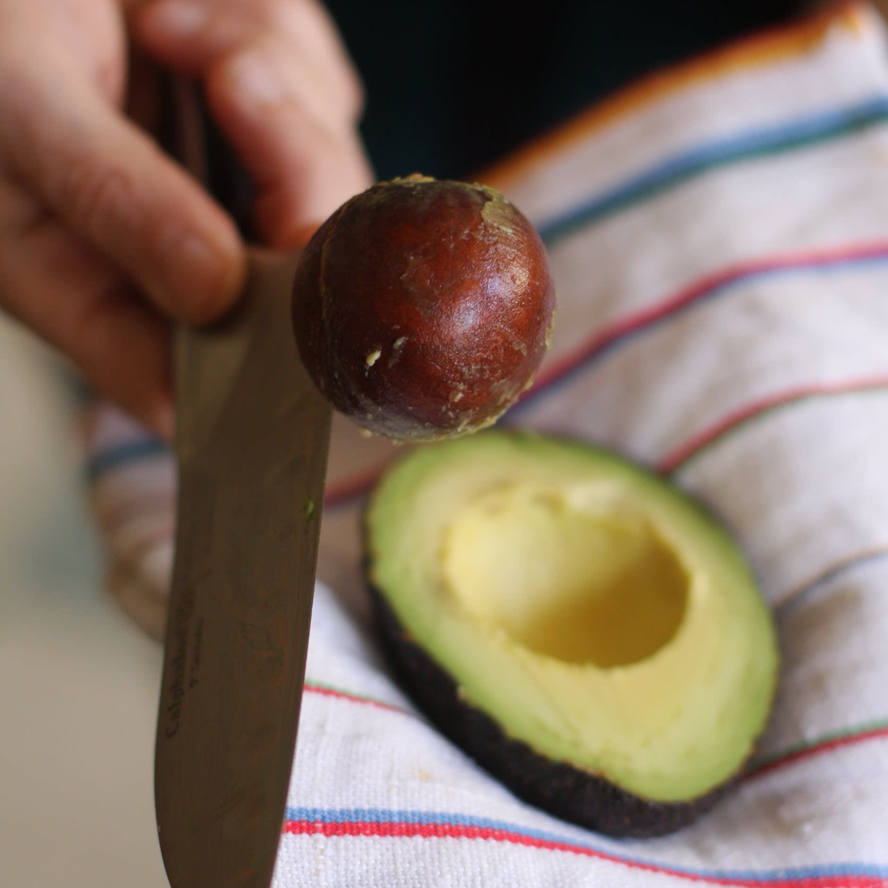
Confirm or deny: the brown seed at (422, 307) is wider than 2.3 cm. Yes or no?
Answer: yes
How wide does the avocado half at (571, 627) measure?
Answer: My estimate is 6.3 cm.
Okay, the avocado half at (571, 627) versus the brown seed at (422, 307): which one's closer to the camera?
Answer: The nearer one is the brown seed.
